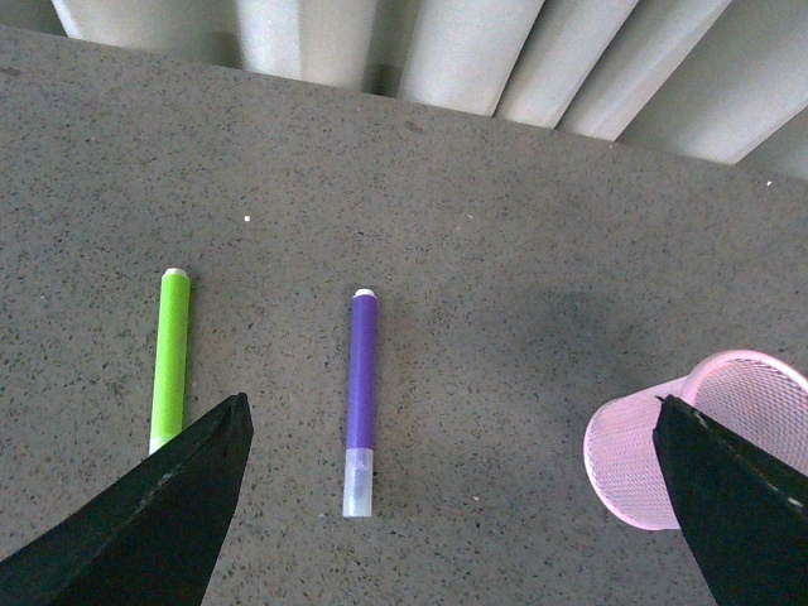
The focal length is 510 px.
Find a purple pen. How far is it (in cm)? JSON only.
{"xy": [357, 499], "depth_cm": 26.7}
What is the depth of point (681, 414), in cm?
9.3
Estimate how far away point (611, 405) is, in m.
0.32
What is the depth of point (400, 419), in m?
0.30
